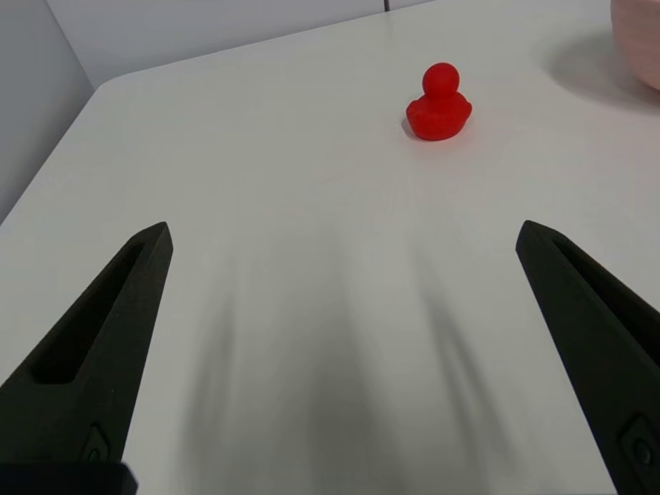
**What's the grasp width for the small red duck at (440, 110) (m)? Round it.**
0.03m.

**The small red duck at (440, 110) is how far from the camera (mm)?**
315mm.

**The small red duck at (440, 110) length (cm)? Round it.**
5cm.

